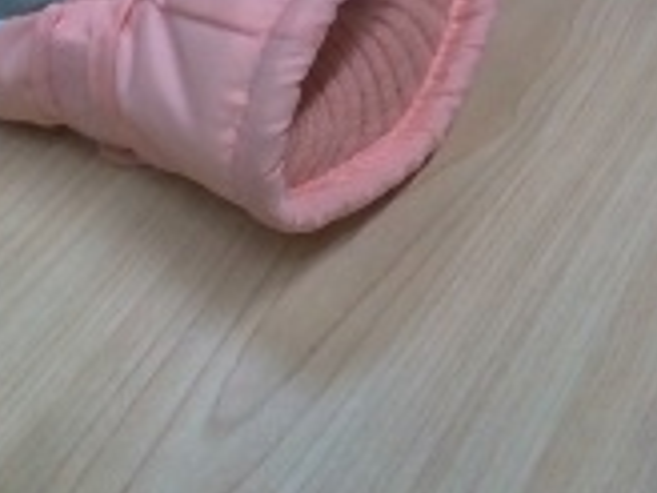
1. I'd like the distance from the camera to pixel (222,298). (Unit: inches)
I'd say 6.2 in.
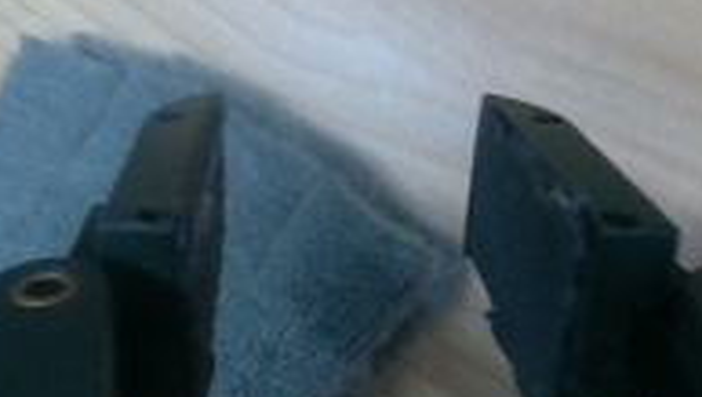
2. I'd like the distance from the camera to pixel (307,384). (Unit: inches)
I'd say 4.9 in.
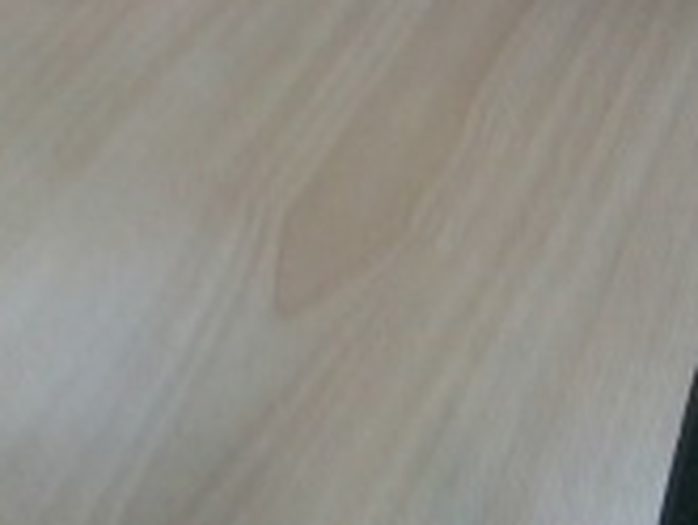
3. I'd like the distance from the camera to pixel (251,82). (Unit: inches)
I'd say 8.7 in.
